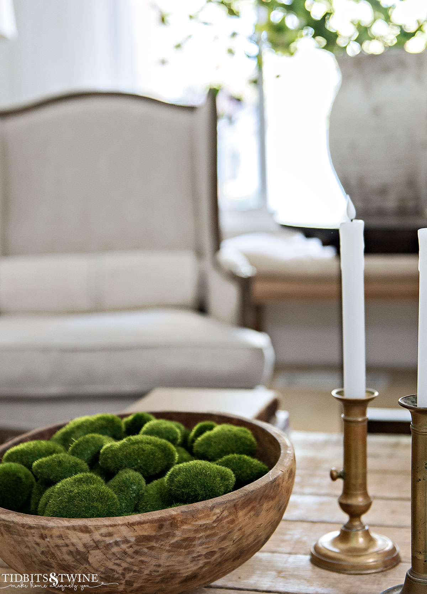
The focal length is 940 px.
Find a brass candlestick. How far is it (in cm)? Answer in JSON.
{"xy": [355, 504], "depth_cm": 105.1}
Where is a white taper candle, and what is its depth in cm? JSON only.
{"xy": [352, 307], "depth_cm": 104.7}
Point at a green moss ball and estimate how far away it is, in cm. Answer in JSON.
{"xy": [139, 455], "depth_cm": 100.5}
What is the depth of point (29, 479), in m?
1.01
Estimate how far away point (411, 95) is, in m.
1.50
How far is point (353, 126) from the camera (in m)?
1.51
